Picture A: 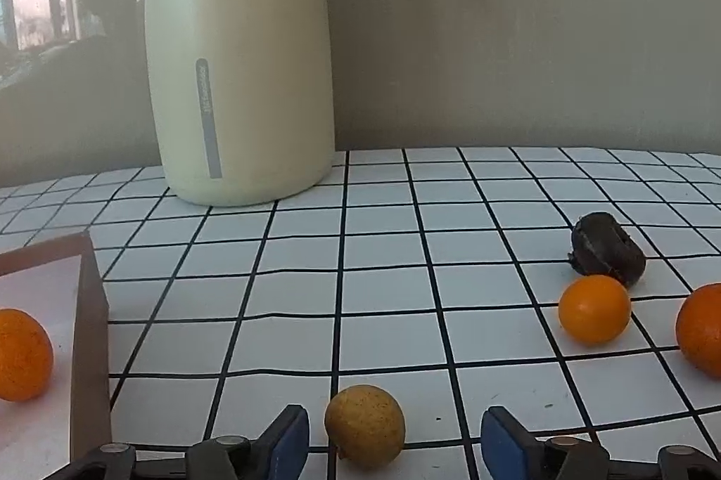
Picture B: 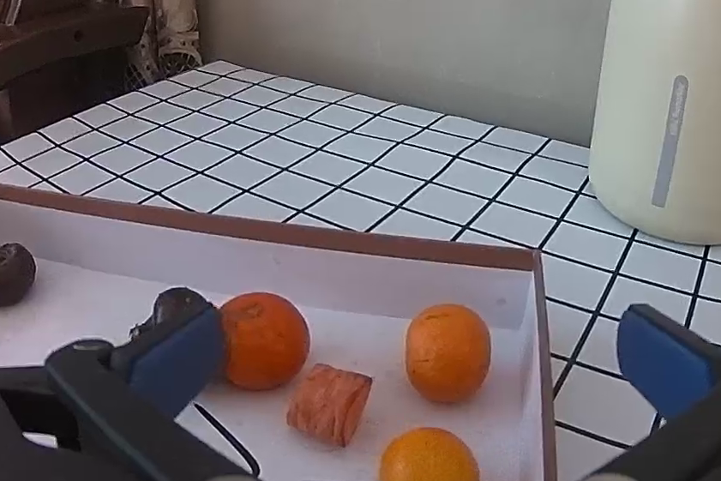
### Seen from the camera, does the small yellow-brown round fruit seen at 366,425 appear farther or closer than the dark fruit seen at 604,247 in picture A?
closer

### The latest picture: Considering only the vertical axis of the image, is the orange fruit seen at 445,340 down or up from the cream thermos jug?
down

